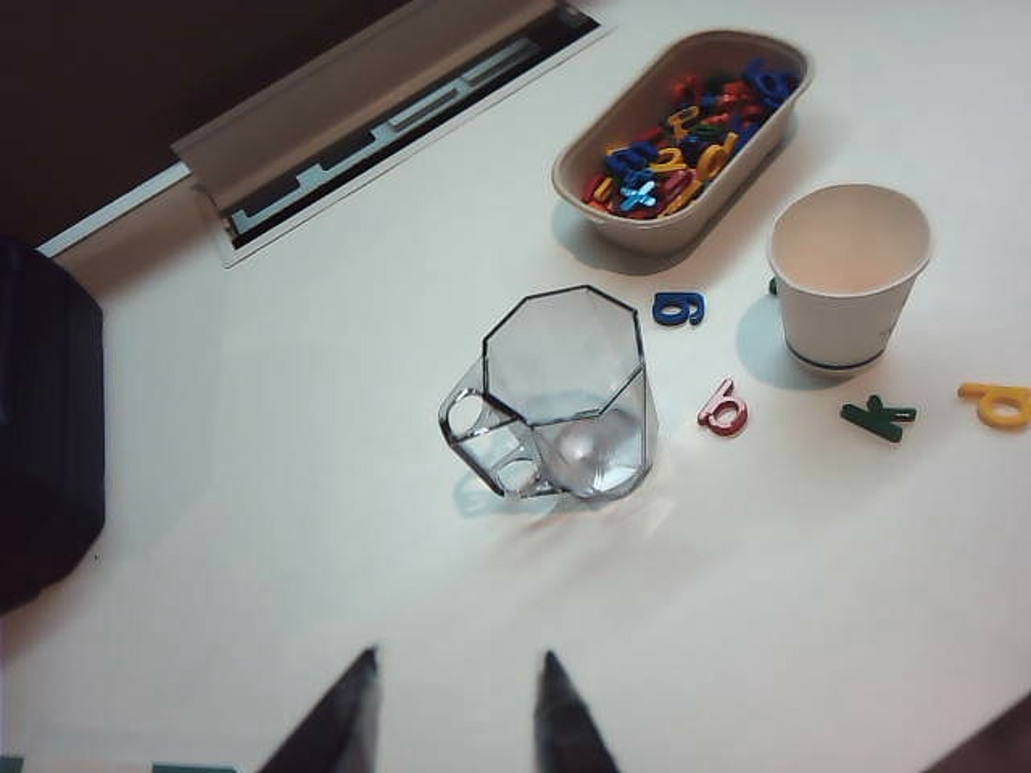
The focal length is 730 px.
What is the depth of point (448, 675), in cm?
37.6
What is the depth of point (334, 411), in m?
0.491
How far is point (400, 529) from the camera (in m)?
0.430
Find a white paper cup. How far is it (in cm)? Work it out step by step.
Position in the image: (849, 248)
Edge pixels: (795, 356), (879, 187)
Size in pixels = sqrt((879 - 795)^2 + (356 - 187)^2) = 189 px
Real size ≈ 9.4 cm
Distance = focal length * real size / size in pixels = 730 * 9.4 / 189 = 36.3 cm
